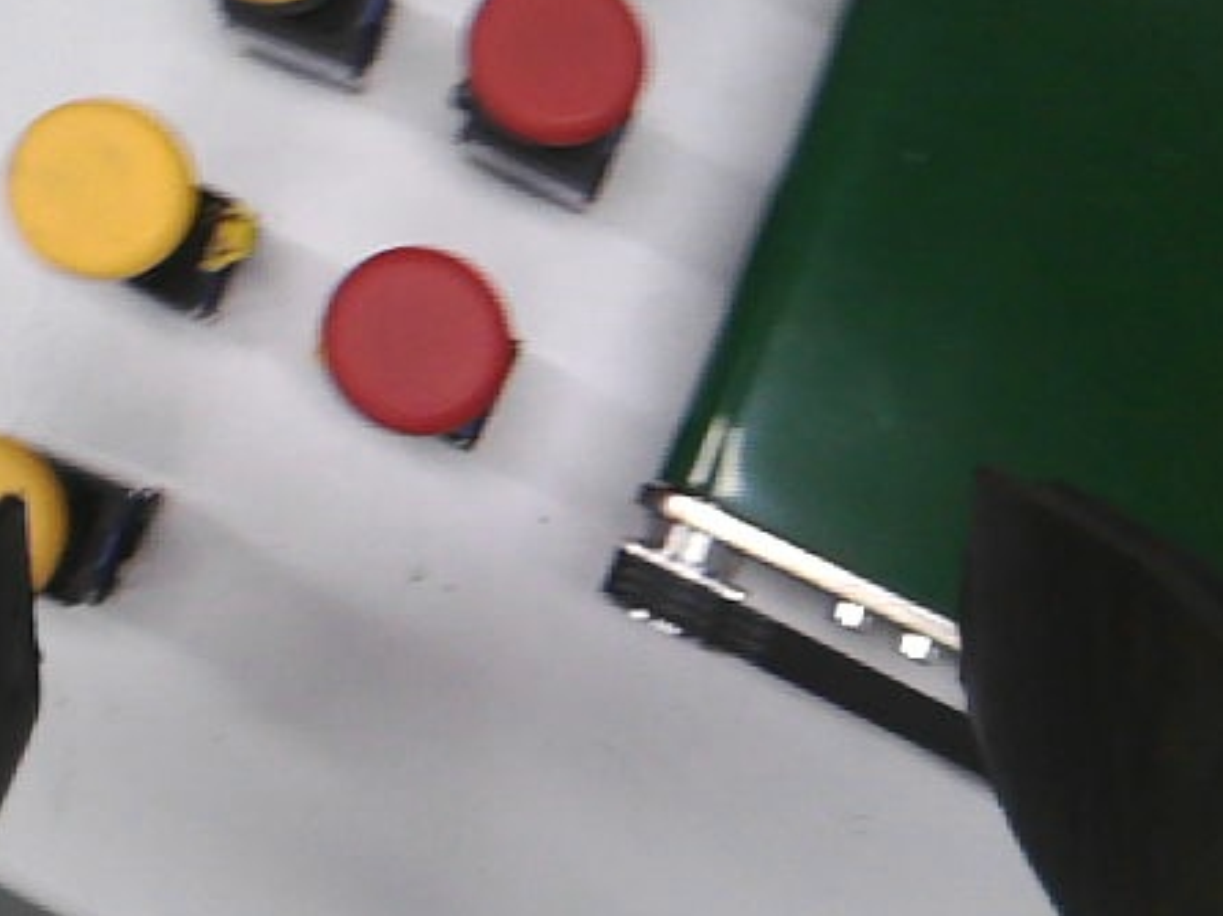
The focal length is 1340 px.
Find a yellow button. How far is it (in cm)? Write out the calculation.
Position in the image: (100, 179)
Opposite edges: (9, 189), (196, 189)
Apparent span = 196 - 9 = 187 px
Actual span ~ 3.6 cm
Distance from the camera = focal length * actual span / apparent span = 1340 * 3.6 / 187 = 25.8 cm
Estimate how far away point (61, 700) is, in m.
0.323
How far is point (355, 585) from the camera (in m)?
0.328
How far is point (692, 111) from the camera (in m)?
0.348
